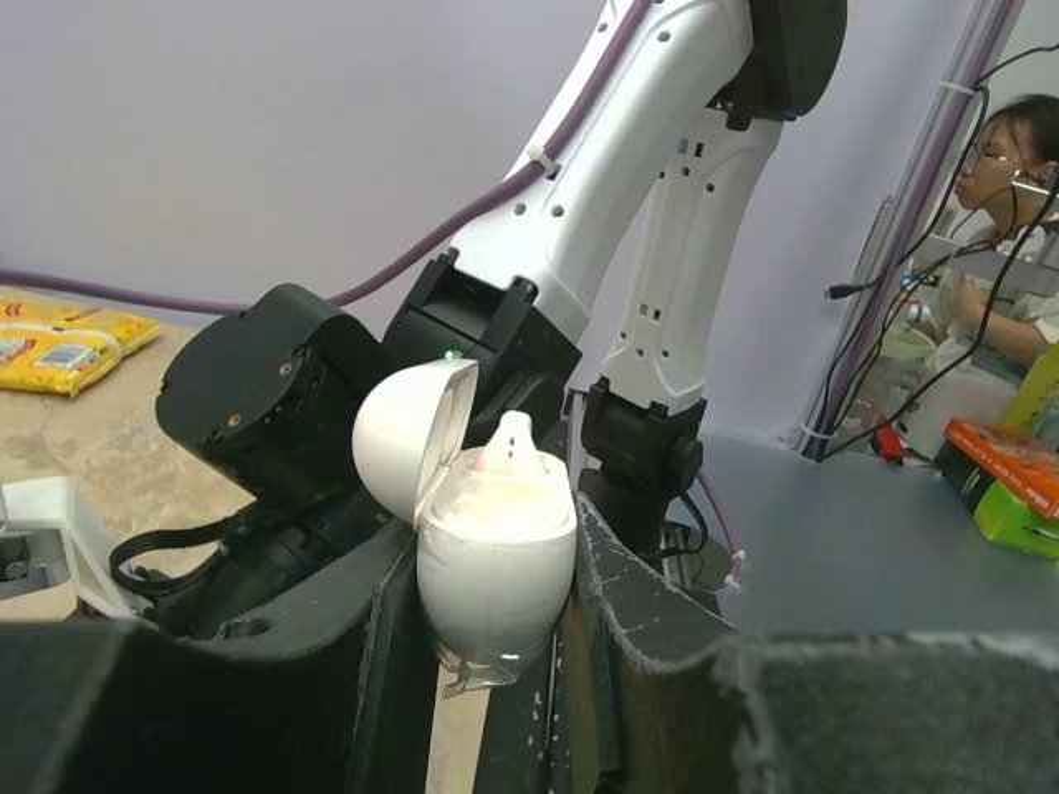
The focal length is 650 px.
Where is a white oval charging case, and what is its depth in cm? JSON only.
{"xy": [498, 533], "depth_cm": 10.3}
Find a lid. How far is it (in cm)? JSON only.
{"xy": [409, 429], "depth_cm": 10.7}
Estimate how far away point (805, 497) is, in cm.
68.9
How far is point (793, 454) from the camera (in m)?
0.781
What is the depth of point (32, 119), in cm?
72.9
